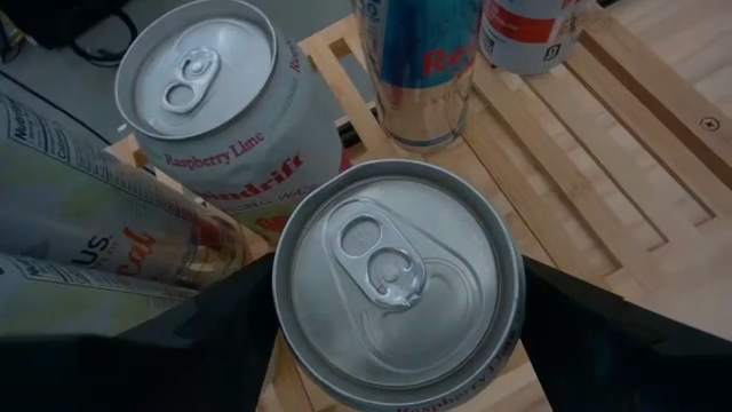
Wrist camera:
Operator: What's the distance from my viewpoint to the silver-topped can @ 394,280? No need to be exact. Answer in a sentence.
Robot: The camera is 0.08 meters from the silver-topped can @ 394,280.
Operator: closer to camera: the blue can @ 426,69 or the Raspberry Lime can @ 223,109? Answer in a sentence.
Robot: It's the Raspberry Lime can.
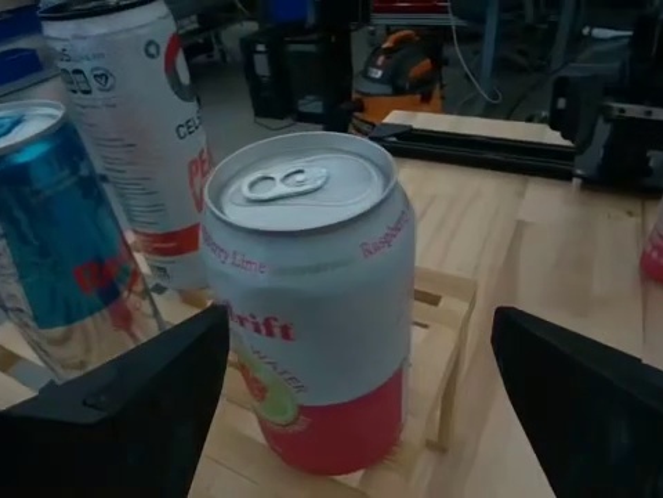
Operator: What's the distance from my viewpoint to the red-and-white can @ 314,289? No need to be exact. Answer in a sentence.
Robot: The camera is 0.11 meters from the red-and-white can @ 314,289.
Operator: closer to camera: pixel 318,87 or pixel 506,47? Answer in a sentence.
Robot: It's pixel 318,87.
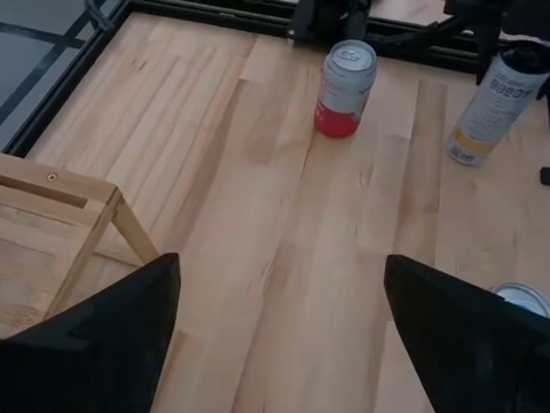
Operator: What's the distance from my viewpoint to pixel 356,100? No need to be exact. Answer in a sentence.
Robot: The camera is 0.48 meters from pixel 356,100.
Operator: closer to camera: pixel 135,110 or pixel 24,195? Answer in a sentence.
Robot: It's pixel 24,195.
